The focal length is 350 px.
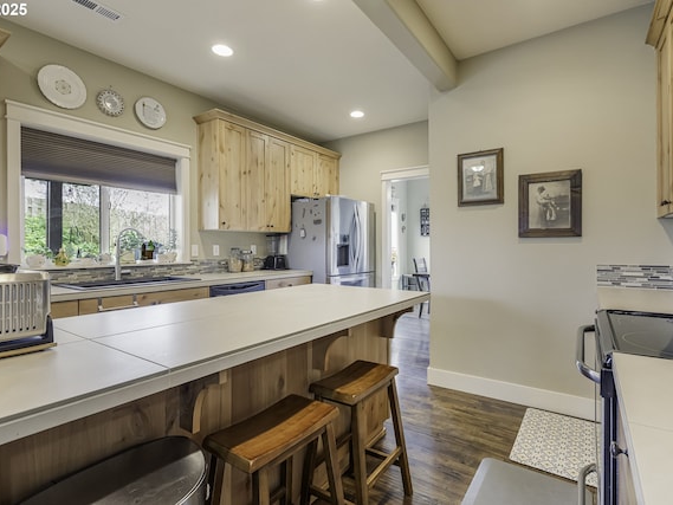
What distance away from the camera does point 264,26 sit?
2.55m

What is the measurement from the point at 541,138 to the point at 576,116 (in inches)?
9.8

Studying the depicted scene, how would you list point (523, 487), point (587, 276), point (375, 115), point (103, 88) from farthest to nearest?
point (375, 115) > point (103, 88) > point (587, 276) > point (523, 487)

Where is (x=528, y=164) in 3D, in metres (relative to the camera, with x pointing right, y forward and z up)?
(1.42, 2.55, 0.65)

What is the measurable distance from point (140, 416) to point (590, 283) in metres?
2.67

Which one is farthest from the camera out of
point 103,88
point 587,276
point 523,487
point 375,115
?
point 375,115

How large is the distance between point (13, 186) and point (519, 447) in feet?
12.4

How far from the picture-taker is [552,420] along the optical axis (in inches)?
91.7

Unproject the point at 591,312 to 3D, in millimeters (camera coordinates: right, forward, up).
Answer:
(1761, 2353, -415)

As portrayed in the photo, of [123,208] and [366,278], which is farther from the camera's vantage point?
[366,278]

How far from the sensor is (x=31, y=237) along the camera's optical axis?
9.20 ft

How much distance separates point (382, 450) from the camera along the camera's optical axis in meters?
2.02

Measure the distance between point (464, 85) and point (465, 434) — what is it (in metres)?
2.58

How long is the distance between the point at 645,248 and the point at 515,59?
162cm

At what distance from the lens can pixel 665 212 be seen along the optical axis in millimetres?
1905

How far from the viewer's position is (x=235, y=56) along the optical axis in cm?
294

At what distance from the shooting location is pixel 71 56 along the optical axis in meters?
2.85

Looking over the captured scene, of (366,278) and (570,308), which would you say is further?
(366,278)

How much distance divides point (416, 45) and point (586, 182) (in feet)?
4.82

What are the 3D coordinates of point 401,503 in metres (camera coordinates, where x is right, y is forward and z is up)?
(0.31, 1.63, -1.17)

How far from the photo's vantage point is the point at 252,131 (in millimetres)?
3927

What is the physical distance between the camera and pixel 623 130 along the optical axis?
223cm

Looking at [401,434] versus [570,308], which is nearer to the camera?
[401,434]
